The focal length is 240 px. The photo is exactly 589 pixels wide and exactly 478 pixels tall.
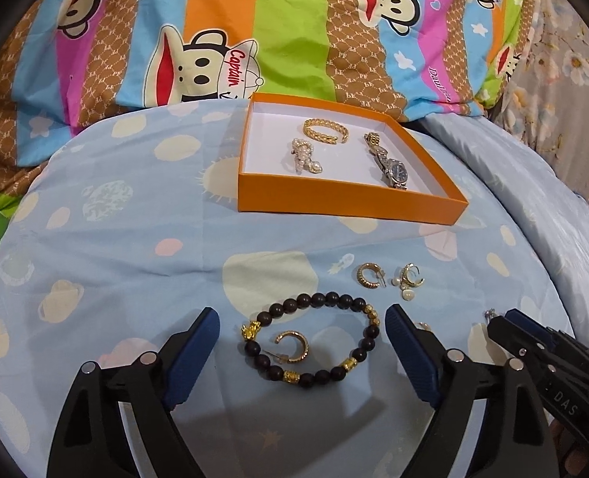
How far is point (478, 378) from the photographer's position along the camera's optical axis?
51 millimetres

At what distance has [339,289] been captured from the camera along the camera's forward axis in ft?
0.45

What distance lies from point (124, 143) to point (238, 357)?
259 mm

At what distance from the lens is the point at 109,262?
0.12 metres

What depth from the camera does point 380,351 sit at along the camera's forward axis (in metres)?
0.12

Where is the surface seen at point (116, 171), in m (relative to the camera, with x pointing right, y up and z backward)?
(-0.172, 0.065, -0.177)

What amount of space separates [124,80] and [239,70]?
219 mm

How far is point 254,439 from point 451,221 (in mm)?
235

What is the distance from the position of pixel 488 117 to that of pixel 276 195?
1134 millimetres

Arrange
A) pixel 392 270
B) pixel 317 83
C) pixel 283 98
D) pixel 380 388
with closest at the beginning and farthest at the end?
pixel 380 388 → pixel 392 270 → pixel 283 98 → pixel 317 83

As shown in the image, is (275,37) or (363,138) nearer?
(363,138)

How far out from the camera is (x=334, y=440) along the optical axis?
3.27 inches

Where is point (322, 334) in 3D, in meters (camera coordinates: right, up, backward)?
(0.015, -0.051, -0.120)

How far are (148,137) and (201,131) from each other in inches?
2.56

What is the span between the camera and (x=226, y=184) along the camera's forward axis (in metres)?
0.18

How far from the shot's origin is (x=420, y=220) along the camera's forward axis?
0.19 meters

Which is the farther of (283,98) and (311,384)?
(283,98)

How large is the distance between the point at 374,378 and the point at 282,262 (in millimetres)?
85

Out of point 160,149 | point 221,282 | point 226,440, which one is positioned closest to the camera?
point 226,440

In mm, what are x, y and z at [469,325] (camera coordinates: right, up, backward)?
(127, -63, -132)

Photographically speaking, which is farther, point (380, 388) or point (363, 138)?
point (363, 138)

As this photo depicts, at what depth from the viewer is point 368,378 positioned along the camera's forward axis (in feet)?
0.35

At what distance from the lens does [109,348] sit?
9.0cm
